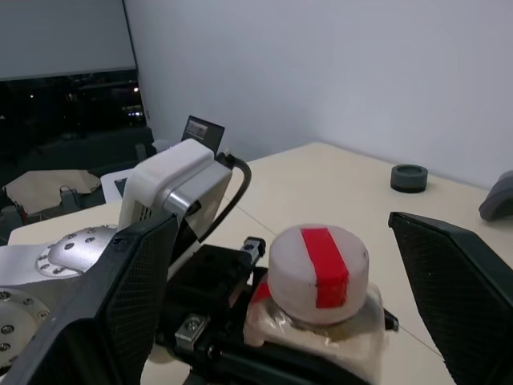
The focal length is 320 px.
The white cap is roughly 3 cm across.
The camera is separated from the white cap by 10 cm.
